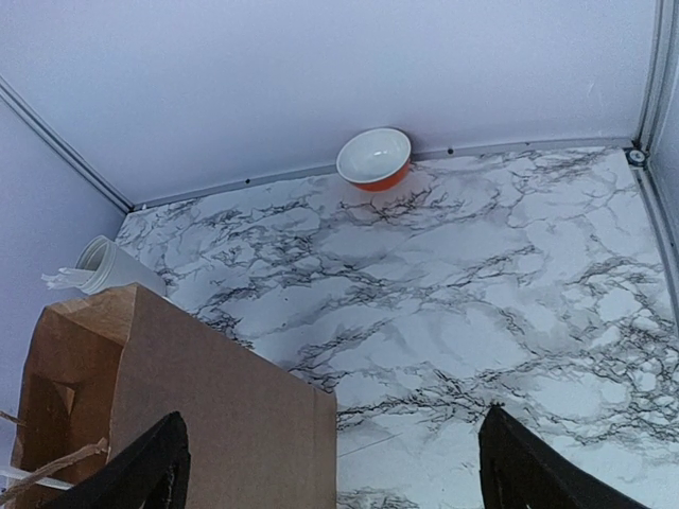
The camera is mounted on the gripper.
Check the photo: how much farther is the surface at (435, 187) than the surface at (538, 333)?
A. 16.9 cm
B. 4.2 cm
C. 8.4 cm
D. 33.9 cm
A
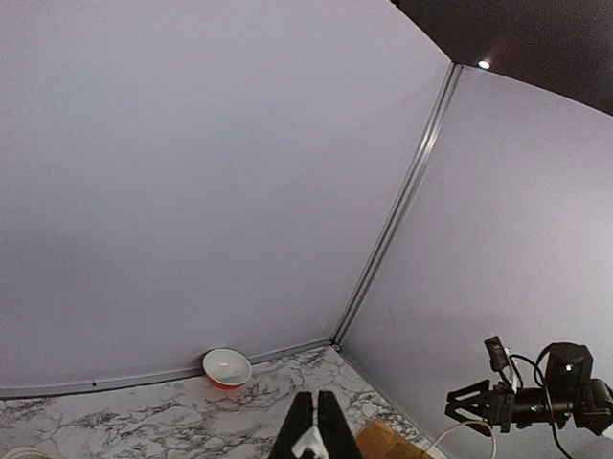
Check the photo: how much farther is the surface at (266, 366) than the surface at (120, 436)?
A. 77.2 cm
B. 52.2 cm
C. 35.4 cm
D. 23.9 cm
C
